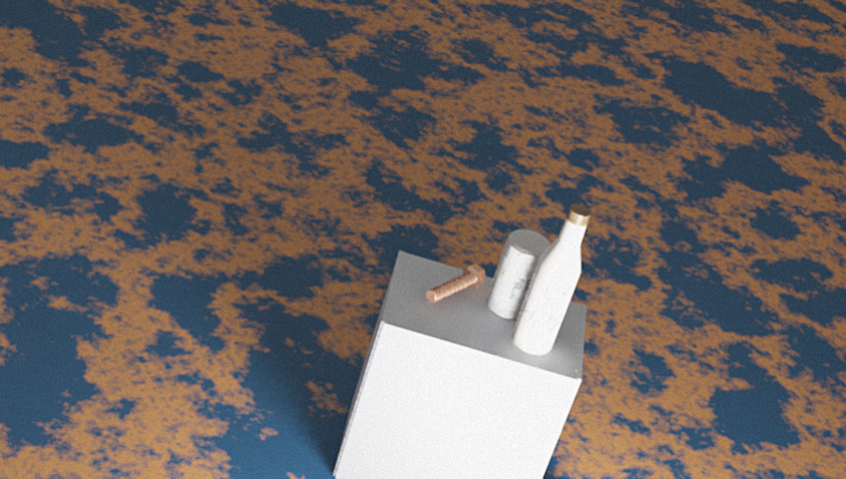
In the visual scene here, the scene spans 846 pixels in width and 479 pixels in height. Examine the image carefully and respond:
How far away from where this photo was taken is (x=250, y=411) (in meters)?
2.637

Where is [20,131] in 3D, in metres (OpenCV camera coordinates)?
(-0.729, -0.196, 3.107)

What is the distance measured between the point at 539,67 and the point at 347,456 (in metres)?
1.562

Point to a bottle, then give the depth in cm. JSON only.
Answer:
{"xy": [552, 286], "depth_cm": 237.7}

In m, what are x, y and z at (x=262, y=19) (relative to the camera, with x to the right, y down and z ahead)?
(-0.347, -0.476, 3.716)

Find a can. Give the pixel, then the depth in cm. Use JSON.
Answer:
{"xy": [515, 272], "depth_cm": 244.6}

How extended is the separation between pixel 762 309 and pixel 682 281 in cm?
16.0

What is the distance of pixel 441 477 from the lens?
2.538 metres

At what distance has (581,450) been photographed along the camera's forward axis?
2.773 m

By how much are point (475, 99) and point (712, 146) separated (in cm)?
54.7

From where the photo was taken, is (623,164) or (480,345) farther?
(623,164)

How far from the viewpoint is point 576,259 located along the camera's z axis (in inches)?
93.20

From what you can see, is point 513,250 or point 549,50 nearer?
point 513,250

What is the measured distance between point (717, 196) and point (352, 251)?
0.922m

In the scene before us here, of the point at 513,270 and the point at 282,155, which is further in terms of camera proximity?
the point at 282,155

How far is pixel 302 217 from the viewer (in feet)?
10.236

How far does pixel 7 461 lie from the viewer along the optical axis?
2.411 m

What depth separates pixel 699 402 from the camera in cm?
297.0

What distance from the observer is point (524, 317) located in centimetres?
242.3
